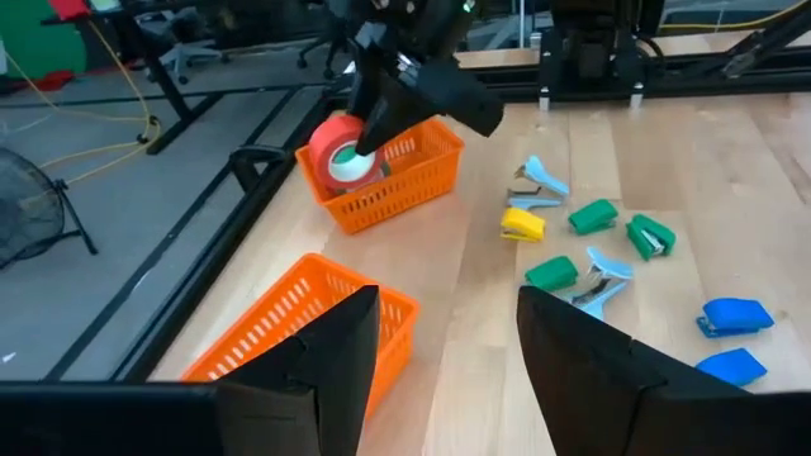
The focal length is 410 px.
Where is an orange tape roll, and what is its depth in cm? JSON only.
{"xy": [345, 170], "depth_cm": 37.5}
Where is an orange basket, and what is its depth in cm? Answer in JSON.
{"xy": [319, 283], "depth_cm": 33.7}
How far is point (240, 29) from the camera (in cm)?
333.2
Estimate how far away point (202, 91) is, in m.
3.08
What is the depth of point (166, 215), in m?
2.00
